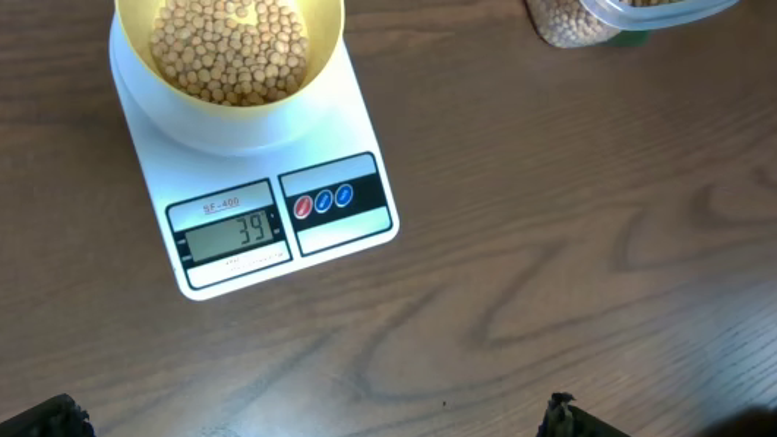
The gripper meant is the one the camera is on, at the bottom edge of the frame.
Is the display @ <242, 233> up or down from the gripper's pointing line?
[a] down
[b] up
a
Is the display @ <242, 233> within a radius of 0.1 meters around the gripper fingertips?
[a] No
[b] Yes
a
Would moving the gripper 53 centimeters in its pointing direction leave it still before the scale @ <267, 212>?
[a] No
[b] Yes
a
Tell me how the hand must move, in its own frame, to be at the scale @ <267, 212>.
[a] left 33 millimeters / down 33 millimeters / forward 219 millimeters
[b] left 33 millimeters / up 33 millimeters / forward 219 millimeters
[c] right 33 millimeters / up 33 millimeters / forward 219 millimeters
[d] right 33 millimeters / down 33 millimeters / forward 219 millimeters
a
